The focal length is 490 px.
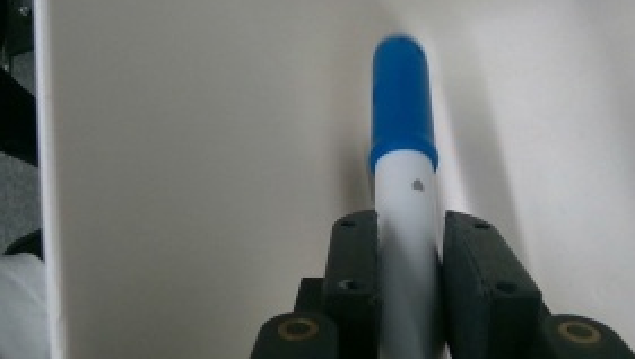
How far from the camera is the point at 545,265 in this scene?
17.1 centimetres

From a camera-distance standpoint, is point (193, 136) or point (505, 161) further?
point (505, 161)

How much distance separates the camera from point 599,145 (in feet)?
0.566

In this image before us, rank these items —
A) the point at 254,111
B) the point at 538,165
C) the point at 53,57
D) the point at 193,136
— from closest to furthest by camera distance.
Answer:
the point at 53,57 → the point at 193,136 → the point at 254,111 → the point at 538,165

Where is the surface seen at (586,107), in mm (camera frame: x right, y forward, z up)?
(101, 177, 27)

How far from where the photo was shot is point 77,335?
2.58 inches

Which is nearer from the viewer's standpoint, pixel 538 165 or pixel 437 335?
pixel 437 335

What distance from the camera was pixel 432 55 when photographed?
0.660 feet

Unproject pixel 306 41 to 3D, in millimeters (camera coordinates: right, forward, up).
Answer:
(-3, 158, 43)

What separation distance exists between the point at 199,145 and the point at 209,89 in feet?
0.048

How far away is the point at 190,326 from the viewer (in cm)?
8.9

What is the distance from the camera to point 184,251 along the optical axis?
3.56 inches

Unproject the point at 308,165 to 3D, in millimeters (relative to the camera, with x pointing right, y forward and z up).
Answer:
(-2, 153, 4)

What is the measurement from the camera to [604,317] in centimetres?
16.0

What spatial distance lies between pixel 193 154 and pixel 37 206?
1219 millimetres

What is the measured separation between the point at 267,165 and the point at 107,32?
52mm

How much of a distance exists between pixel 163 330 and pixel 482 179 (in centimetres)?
14.0

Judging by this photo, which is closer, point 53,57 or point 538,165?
point 53,57

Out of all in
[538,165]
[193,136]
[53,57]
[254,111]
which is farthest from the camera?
[538,165]

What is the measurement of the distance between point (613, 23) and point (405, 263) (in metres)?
0.147

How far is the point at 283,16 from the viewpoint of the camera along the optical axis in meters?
0.145

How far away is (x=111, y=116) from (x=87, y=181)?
13 millimetres

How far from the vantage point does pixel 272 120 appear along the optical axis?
0.442 ft
